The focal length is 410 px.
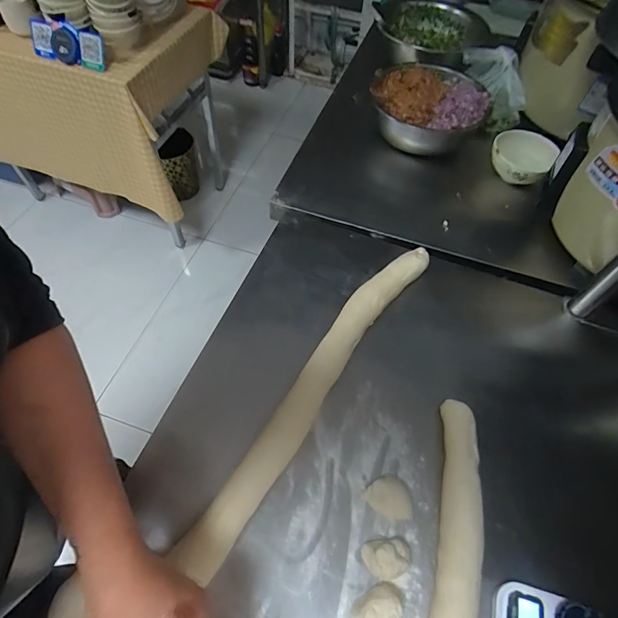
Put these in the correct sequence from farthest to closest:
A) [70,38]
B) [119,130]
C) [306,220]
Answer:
1. [119,130]
2. [70,38]
3. [306,220]

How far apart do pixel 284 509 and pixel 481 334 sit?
0.538 metres

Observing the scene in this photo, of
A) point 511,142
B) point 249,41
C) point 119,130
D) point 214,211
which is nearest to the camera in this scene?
point 511,142

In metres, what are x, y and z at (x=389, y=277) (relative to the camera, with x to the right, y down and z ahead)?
(0.122, -0.047, 0.626)

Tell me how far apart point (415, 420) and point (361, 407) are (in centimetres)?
7.3

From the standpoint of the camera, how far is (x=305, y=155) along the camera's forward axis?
94.3 centimetres

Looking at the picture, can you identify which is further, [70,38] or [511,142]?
[70,38]

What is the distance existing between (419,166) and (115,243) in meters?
1.464

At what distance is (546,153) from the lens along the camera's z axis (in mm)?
777

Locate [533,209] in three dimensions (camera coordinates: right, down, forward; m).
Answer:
(0.412, -0.182, 0.753)

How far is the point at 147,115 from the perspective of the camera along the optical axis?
124.2cm

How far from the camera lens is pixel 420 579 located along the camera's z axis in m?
0.450

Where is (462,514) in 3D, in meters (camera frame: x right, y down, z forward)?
(0.171, 0.228, 0.457)

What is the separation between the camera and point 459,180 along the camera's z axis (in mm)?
875

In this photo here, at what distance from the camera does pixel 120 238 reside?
183.5cm

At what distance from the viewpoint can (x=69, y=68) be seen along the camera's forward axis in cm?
113.1

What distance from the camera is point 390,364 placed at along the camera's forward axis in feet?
1.928

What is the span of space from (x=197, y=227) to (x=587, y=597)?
1.830 m

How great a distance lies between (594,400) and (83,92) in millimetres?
1435

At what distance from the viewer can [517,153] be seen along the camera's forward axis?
81.7cm

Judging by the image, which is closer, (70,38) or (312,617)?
(312,617)

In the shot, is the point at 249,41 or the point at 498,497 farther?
the point at 249,41
